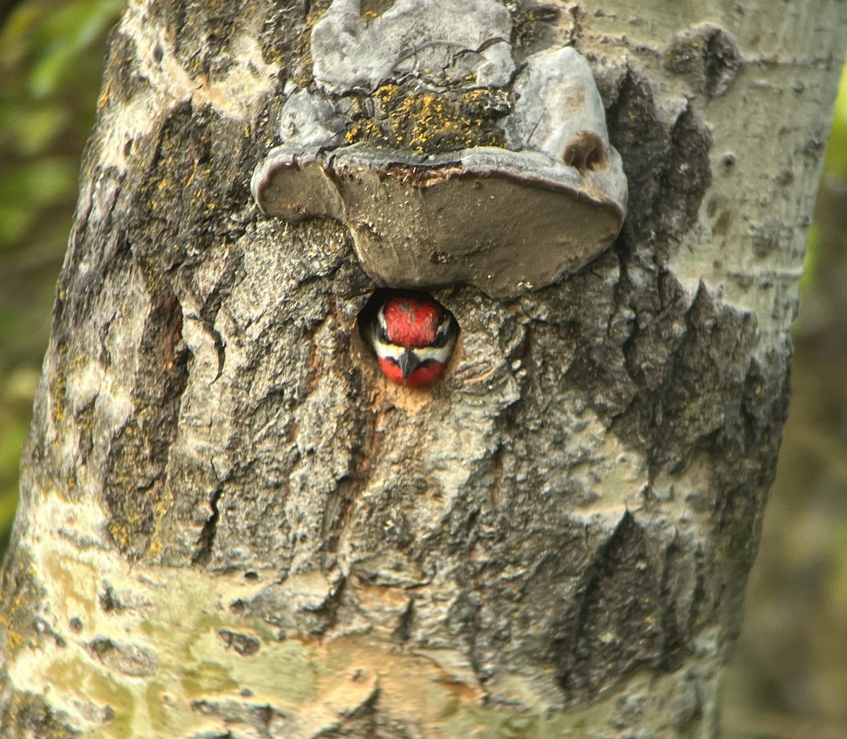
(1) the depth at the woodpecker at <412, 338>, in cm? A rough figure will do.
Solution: 50cm.
